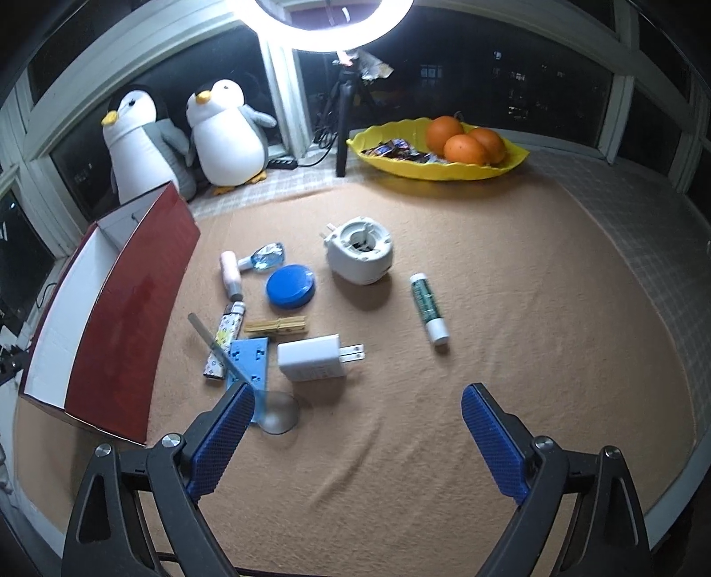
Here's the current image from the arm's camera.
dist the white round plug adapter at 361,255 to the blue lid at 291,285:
8 centimeters
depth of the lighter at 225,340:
24 centimeters
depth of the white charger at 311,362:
20 centimeters
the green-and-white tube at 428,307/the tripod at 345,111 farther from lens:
the tripod
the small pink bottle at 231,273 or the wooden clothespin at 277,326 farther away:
the small pink bottle
